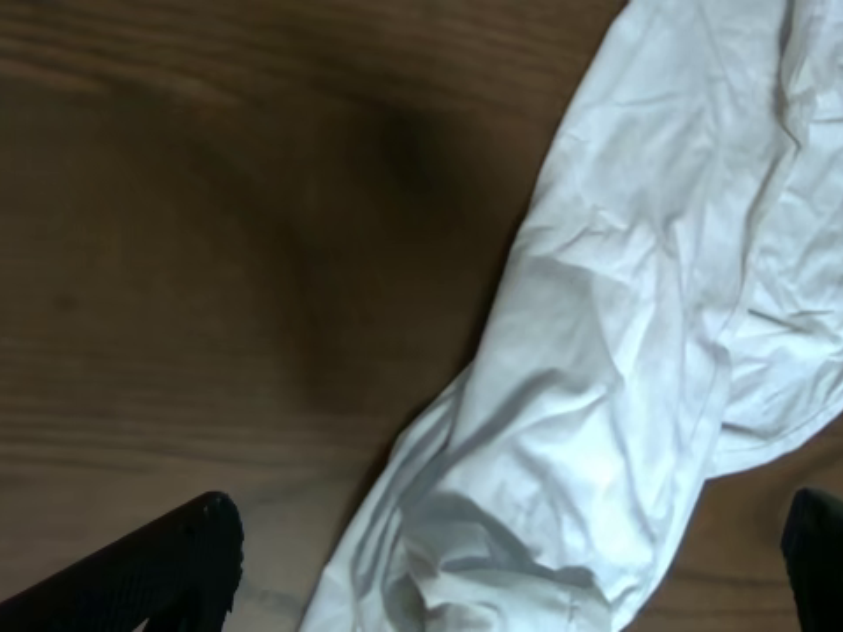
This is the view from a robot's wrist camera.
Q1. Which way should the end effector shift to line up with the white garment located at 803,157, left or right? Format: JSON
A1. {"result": "right"}

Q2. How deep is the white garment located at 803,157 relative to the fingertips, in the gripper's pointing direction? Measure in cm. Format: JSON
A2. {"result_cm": 30.6}

